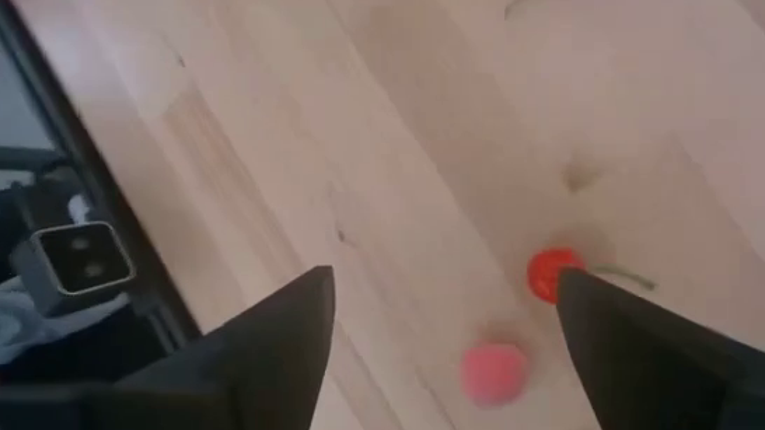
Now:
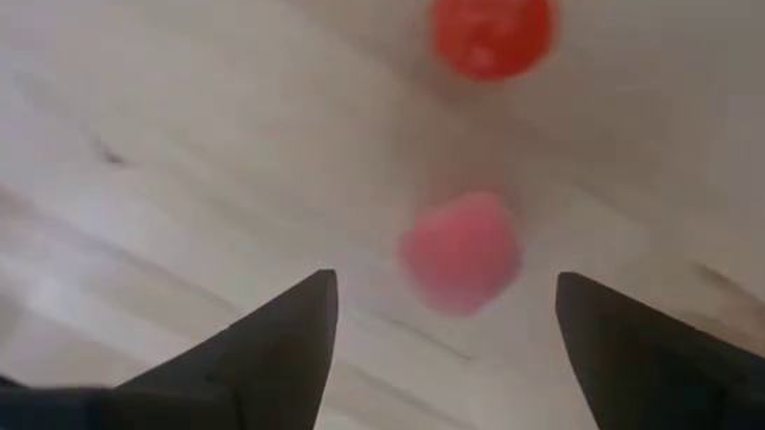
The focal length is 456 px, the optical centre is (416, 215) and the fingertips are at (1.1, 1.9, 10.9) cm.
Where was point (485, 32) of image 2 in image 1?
[551, 280]
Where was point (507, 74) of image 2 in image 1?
[553, 303]
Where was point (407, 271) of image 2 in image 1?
[462, 371]
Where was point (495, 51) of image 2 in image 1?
[551, 290]
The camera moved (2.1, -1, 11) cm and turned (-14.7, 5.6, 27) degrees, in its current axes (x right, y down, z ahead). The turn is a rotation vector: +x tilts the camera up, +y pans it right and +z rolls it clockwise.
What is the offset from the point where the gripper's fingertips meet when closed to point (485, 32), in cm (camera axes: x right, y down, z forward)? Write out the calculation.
Same point in image 1: (551, 280)
Lens distortion: small
Corrected for the turn = (551, 280) rotated by (14.7, -5.6, -27) degrees = (494, 109)
Parallax in y = 109 − 32 = 77 px
Pixels from centre = 109 − 215 = -106 px
Depth = (focal length × move down − pixels from centre × move ahead) / parallax = (456 × (-1) − (-106) × 11) / 77 = (-456 − (-1166)) / 77 = 710 / 77 = 9.2 cm
Right of the camera = (x − centre x) × depth / focal length = (485 − 416) × 9.2 / 456 = 1.4 cm
Down from the camera = (y − centre y) × depth / focal length = (32 − 215) × 9.2 / 456 = -3.7 cm
From the fingertips = (right, down, depth) − fingertips = (1.4, -3.7, 9.2) − (1.1, 1.9, 10.9) = (0.3, -5.6, -1.7) cm
If I closed now, would that point be between the fingertips? no
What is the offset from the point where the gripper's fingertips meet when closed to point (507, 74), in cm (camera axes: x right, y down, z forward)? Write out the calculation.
Same point in image 1: (553, 303)
Lens distortion: small
Corrected for the turn = (553, 303) rotated by (14.7, -5.6, -27) degrees = (504, 129)
Parallax in y = 129 − 74 = 55 px
Pixels from centre = 129 − 215 = -86 px
Depth = (focal length × move down − pixels from centre × move ahead) / parallax = (456 × (-1) − (-86) × 11) / 55 = (-456 − (-946)) / 55 = 490 / 55 = 8.9 cm
Right of the camera = (x − centre x) × depth / focal length = (507 − 416) × 8.9 / 456 = 1.8 cm
Down from the camera = (y − centre y) × depth / focal length = (74 − 215) × 8.9 / 456 = -2.8 cm
From the fingertips = (right, down, depth) − fingertips = (1.8, -2.8, 8.9) − (1.1, 1.9, 10.9) = (0.7, -4.7, -2.0) cm
If I closed now, would that point be between the fingertips? no
